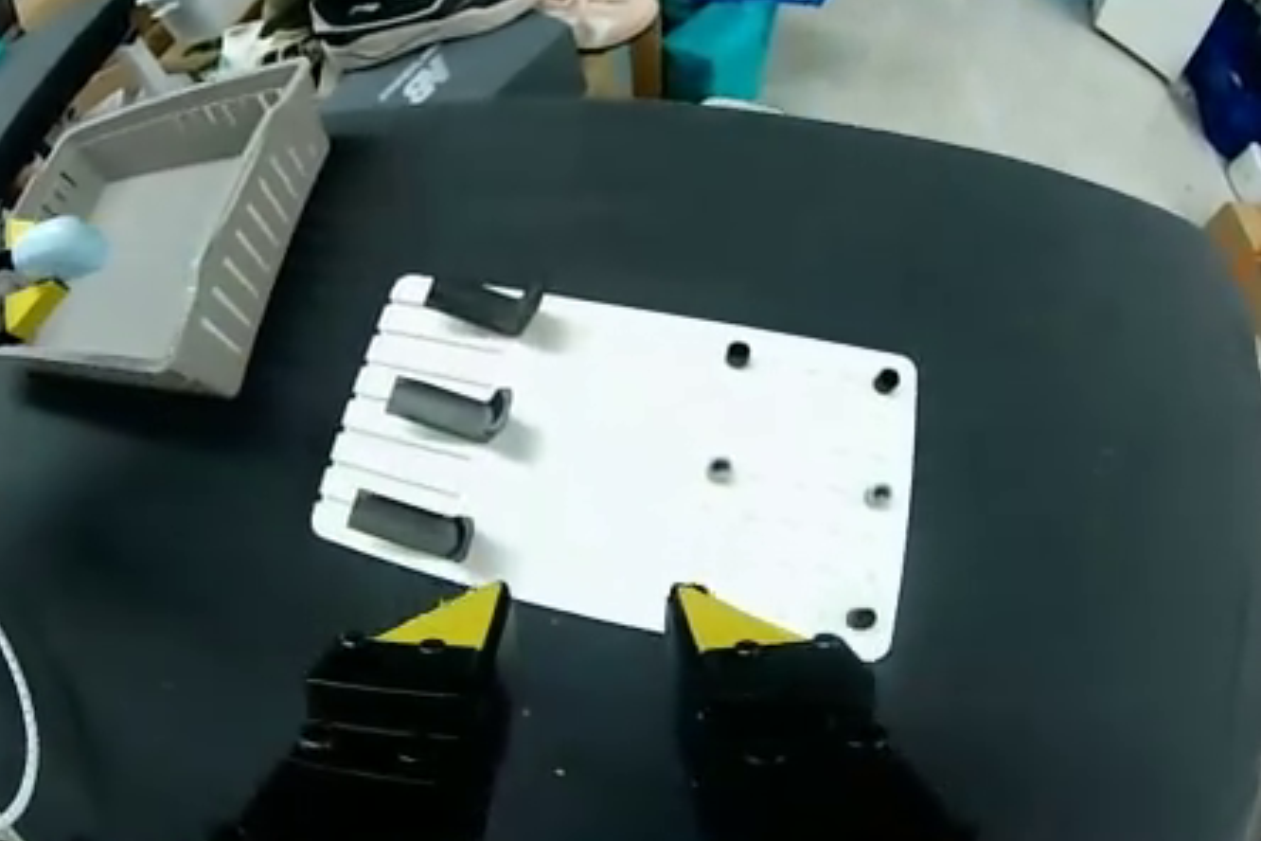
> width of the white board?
6.3 inches
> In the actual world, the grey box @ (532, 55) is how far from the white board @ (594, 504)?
21.6 inches
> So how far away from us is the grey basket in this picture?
17.1 inches
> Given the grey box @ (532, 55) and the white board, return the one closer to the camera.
the white board
